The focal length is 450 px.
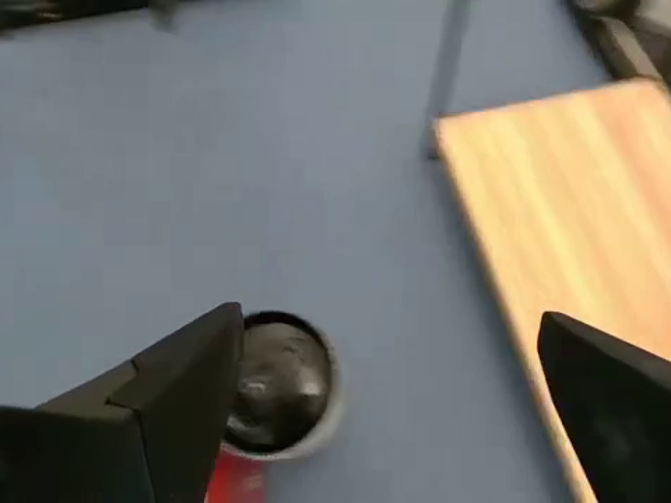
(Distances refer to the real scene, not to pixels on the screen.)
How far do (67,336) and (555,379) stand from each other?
0.35 m

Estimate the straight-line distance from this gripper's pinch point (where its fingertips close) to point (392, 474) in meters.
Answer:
0.21

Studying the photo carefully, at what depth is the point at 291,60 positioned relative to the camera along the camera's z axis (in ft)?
1.47

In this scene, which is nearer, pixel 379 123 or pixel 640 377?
pixel 640 377

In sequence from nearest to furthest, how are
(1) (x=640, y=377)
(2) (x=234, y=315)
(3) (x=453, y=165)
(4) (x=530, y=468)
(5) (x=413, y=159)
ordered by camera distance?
(1) (x=640, y=377) → (2) (x=234, y=315) → (4) (x=530, y=468) → (3) (x=453, y=165) → (5) (x=413, y=159)

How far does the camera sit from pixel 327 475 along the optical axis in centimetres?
28.2

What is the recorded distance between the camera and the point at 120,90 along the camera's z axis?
0.44 meters

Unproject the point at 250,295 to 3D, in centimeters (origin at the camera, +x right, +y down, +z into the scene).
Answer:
(-6.4, 3.3, 34.8)

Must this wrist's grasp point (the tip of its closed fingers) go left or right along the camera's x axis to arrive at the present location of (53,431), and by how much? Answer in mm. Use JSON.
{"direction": "left", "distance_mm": 44}

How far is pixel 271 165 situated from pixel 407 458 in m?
0.26

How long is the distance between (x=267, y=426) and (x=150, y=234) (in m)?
0.26

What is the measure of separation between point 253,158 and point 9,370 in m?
0.24

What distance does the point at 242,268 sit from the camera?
35.8 centimetres

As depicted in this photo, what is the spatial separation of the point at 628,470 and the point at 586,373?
1.7cm

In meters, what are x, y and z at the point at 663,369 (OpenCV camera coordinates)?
(0.056, 0.020, 0.074)

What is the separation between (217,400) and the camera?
0.09 meters

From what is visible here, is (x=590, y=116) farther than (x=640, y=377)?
Yes

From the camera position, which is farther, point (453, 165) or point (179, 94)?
point (179, 94)

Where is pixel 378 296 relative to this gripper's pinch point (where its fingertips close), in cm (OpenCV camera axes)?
(1.7, 1.5, 23.0)

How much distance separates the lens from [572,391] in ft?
0.29

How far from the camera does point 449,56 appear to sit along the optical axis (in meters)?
0.44

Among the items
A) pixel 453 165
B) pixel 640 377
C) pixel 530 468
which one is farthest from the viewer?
pixel 453 165

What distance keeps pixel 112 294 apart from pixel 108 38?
281 mm

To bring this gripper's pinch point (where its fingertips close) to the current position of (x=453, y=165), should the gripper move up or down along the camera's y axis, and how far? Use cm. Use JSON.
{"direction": "up", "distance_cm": 8.4}

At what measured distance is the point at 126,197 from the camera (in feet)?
1.28

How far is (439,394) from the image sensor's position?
30.1 cm

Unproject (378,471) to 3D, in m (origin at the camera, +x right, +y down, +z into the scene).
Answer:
(0.027, 0.138, 0.283)
